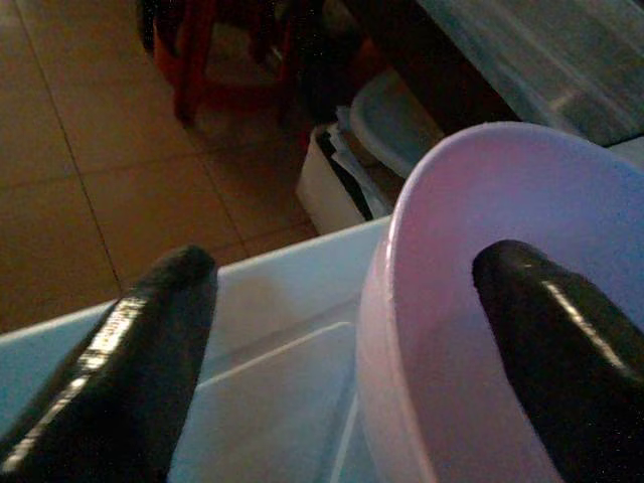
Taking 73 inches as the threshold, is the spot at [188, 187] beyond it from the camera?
no
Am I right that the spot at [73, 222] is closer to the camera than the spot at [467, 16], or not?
no
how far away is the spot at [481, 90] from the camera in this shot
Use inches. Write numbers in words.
twelve inches
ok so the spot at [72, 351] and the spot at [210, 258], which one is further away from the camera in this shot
the spot at [210, 258]
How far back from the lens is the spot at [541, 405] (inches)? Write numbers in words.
three inches
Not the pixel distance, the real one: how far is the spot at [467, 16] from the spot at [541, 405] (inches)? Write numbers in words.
twelve inches
